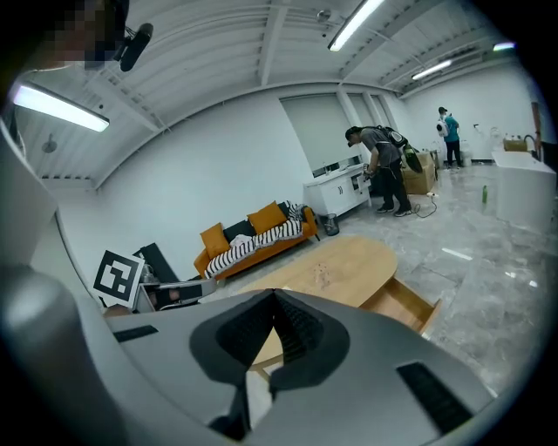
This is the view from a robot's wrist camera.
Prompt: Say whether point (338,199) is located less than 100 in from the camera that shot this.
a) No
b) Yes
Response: b)

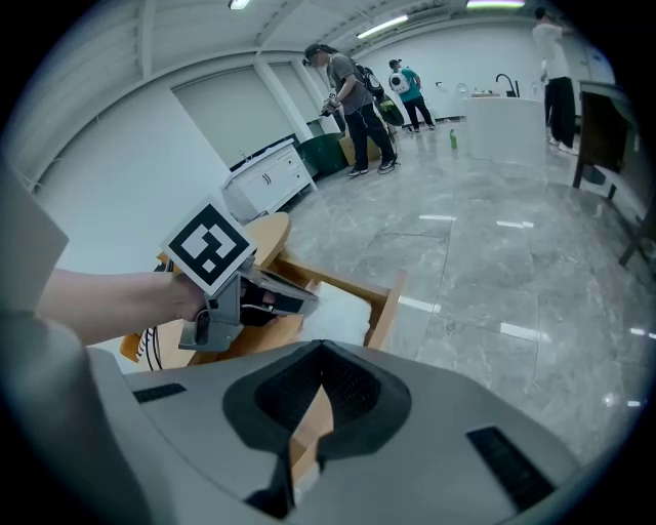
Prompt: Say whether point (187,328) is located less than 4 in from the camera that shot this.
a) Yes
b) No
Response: b)

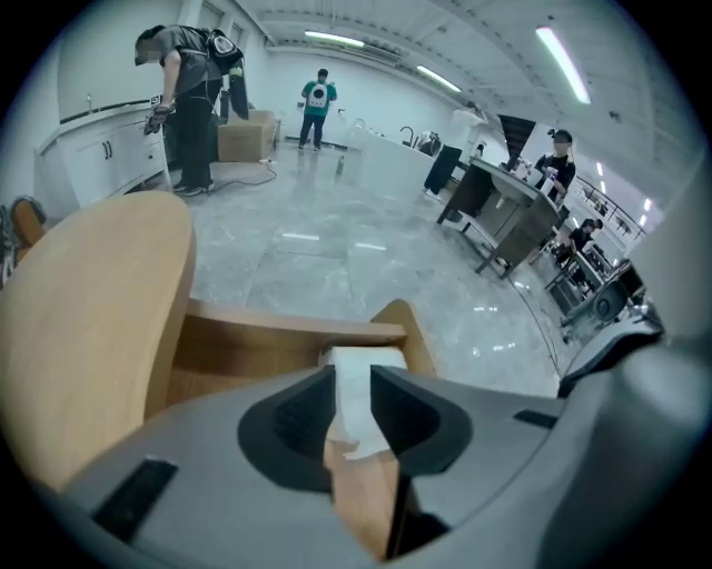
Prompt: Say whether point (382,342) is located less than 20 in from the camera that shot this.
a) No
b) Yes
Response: b)

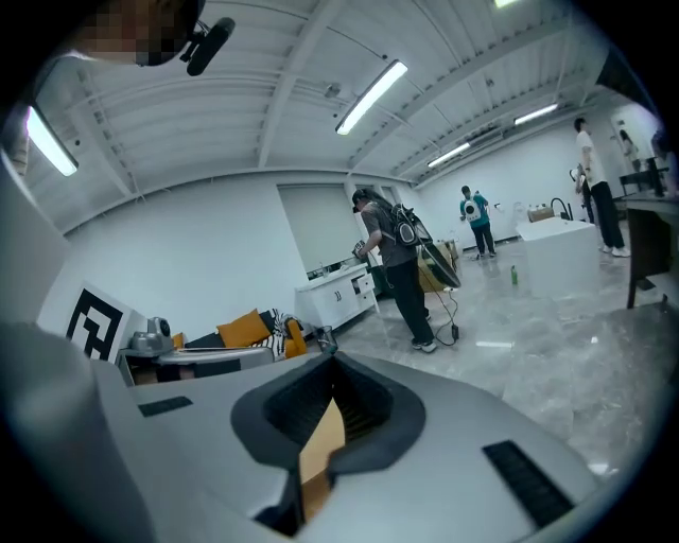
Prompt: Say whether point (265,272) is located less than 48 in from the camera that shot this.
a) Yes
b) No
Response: b)

